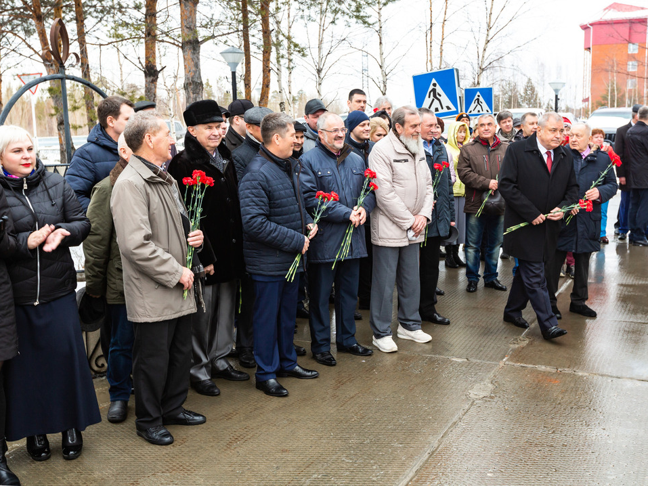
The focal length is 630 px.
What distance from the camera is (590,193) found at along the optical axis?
6279 millimetres

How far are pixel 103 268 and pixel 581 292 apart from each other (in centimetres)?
474

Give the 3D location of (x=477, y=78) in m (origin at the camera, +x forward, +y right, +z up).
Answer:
(24.67, 6.07, 6.54)

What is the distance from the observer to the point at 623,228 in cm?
1057

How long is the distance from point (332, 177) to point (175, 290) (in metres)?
1.81

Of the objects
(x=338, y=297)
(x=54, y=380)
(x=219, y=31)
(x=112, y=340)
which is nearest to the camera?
(x=54, y=380)

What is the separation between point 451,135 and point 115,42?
850 centimetres

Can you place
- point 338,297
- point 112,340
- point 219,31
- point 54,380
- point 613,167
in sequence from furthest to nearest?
point 219,31, point 613,167, point 338,297, point 112,340, point 54,380

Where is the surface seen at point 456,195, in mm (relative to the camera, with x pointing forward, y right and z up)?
(8254, 1760, 624)

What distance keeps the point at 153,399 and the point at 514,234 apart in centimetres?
359

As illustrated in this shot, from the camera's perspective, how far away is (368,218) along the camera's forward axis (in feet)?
20.6

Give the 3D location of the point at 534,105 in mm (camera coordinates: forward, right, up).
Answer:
(53990, 18329, 11995)

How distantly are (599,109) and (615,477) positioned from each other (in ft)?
98.6

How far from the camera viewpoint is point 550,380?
4649 millimetres

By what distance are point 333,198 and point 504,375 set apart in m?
1.89

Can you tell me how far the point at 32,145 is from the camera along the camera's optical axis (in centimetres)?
344

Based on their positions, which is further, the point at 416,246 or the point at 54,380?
the point at 416,246

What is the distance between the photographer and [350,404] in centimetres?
428

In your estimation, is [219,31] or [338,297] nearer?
[338,297]

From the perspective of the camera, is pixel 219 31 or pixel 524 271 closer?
pixel 524 271

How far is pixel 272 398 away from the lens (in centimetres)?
444

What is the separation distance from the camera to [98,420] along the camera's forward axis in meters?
3.70

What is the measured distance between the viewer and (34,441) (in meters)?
3.61
